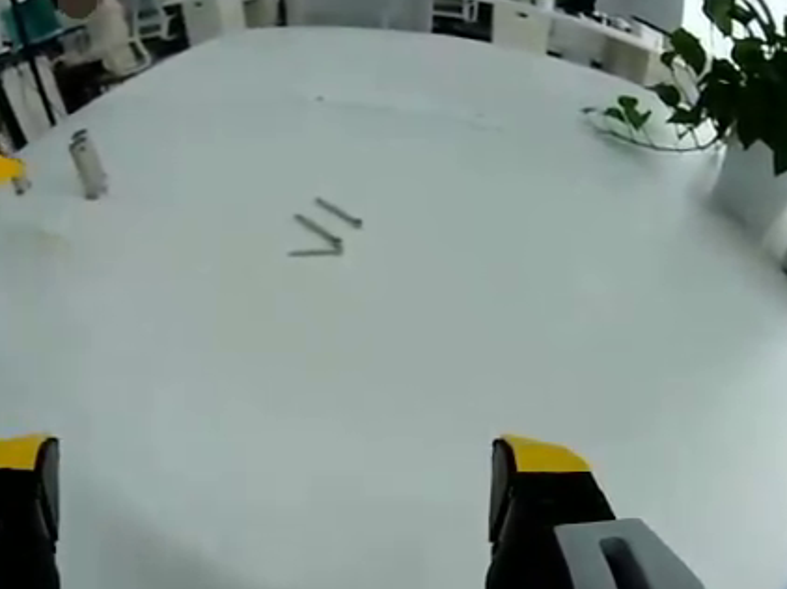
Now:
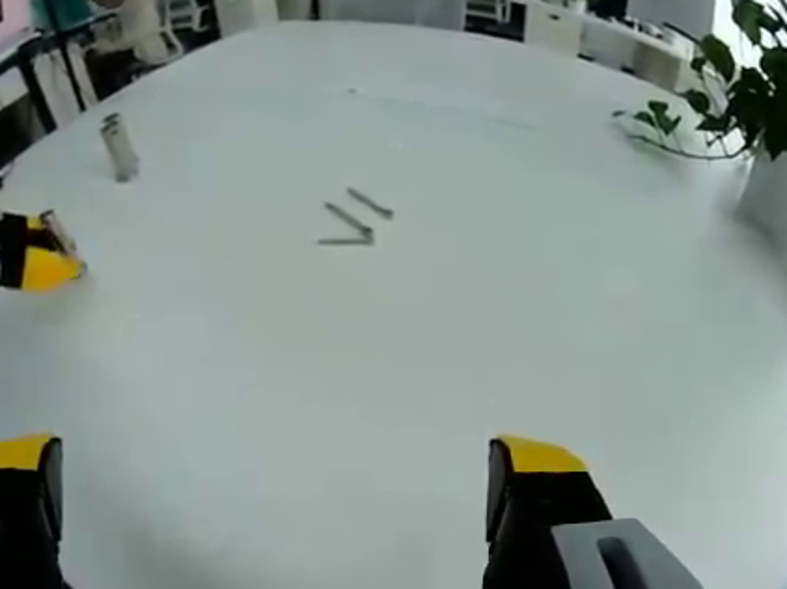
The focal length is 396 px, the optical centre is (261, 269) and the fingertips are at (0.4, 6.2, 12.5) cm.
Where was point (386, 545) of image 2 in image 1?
[378, 550]
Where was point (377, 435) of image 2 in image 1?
[359, 444]
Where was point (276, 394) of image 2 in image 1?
[255, 407]
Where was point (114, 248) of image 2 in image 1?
[86, 267]
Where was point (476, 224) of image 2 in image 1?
[448, 229]
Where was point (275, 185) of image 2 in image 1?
[244, 198]
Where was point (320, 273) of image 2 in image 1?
[294, 285]
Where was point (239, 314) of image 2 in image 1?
[213, 329]
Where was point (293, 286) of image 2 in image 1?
[266, 299]
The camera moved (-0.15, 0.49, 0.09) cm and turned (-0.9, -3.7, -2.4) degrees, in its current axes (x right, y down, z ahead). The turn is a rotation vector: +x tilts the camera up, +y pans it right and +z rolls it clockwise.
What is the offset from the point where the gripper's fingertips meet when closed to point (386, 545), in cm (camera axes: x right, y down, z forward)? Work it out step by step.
Same point in image 1: (378, 550)
Lens distortion: too large to triangulate
Depth ≈ 13.9 cm
Right of the camera ≈ 5.6 cm
Down from the camera ≈ 12.3 cm
Offset = (right, down, depth) − fingertips = (5.6, 12.3, 13.9) − (0.4, 6.2, 12.5) = (5.2, 6.1, 1.4) cm
Between the fingers? no
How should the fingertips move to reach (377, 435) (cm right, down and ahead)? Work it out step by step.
Same point in image 1: (359, 444)
Lens distortion: too large to triangulate
Depth ≈ 17.9 cm
Right of the camera ≈ 5.8 cm
Down from the camera ≈ 8.2 cm
Offset = (right, down, depth) − fingertips = (5.8, 8.2, 17.9) − (0.4, 6.2, 12.5) = (5.4, 2.0, 5.4) cm
Between the fingers? no
